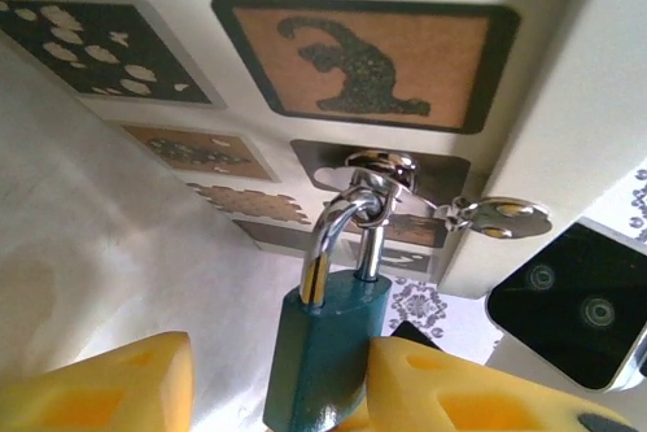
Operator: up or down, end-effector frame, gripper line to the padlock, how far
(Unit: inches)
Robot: up 0.5
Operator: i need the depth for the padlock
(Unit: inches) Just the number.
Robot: 3.4
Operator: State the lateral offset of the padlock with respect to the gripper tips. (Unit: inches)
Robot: right 0.4
